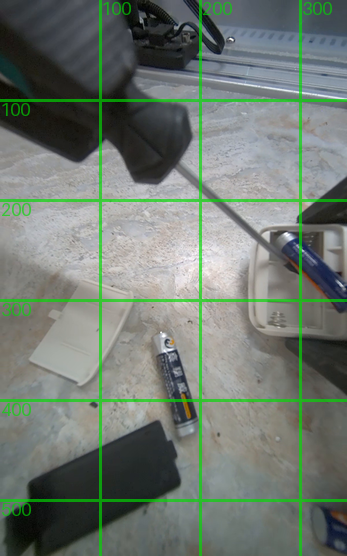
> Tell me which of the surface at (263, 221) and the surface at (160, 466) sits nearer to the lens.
The surface at (160, 466).
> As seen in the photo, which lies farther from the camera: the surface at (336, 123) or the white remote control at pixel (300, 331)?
The surface at (336, 123).
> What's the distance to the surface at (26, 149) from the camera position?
177 mm.
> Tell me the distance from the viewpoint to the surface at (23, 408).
92 mm.
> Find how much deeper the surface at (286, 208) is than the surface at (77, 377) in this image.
41 mm.
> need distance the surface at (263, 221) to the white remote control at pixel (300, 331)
80 mm.
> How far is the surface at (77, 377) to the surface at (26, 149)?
206 mm.
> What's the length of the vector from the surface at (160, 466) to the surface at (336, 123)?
276 mm.
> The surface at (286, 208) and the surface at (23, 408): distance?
183 mm.
